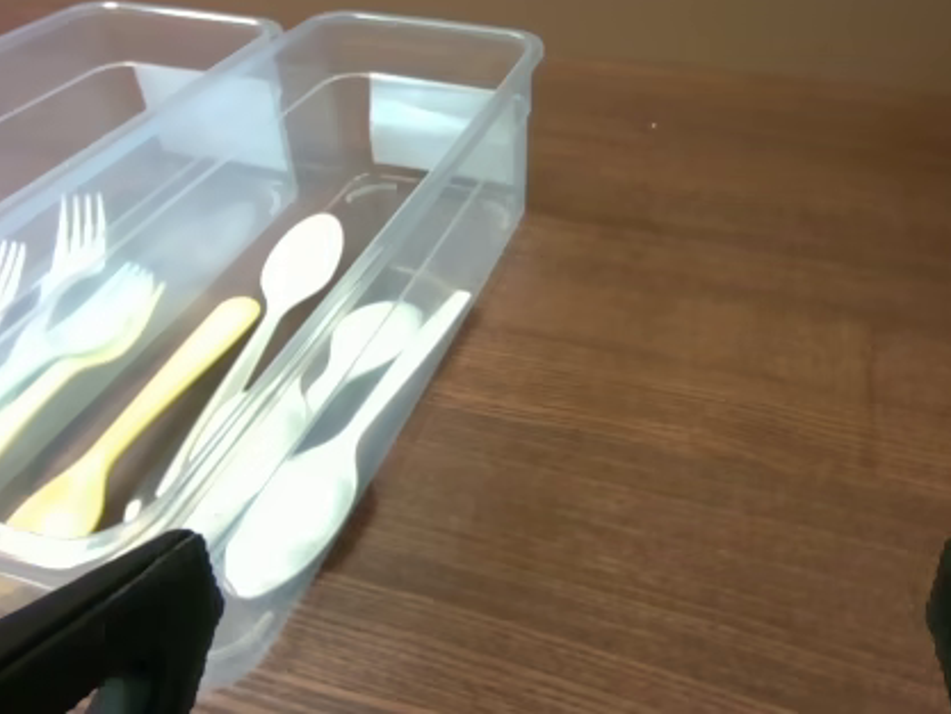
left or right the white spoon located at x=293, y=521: Left.
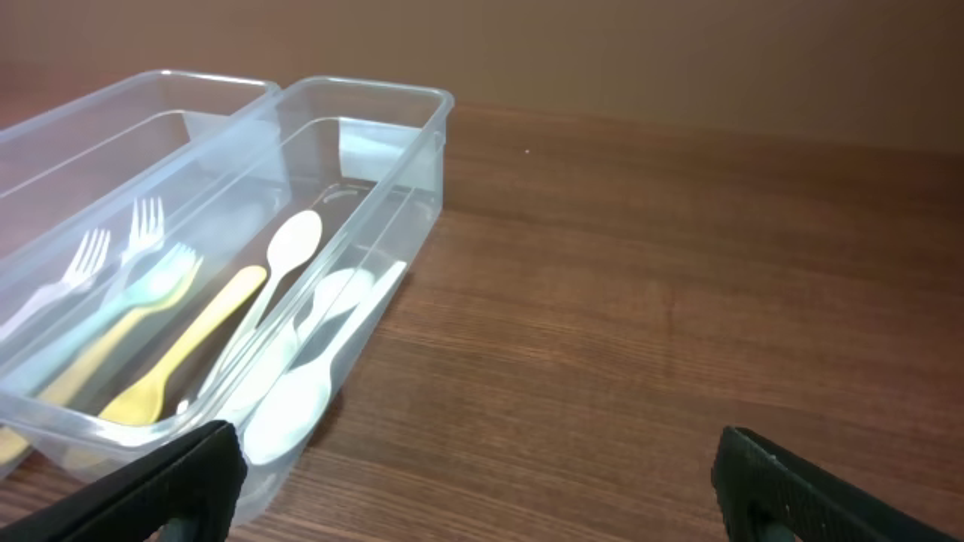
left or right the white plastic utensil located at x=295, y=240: Left.
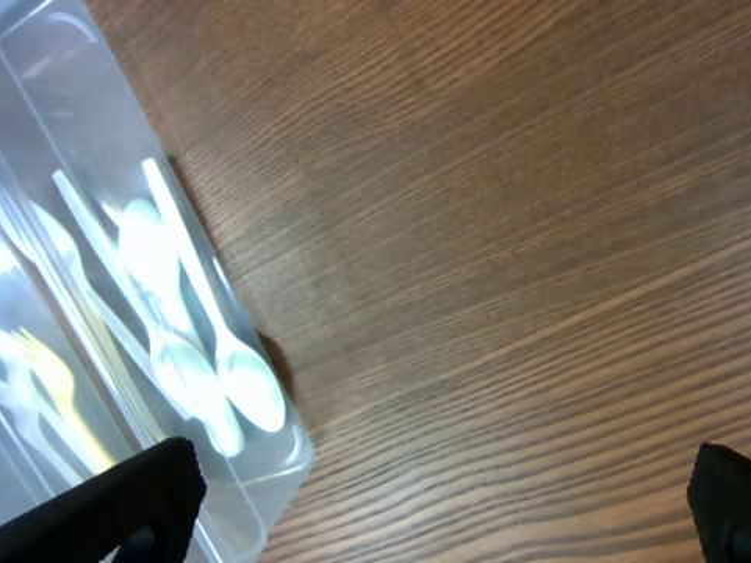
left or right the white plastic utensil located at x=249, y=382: Left.
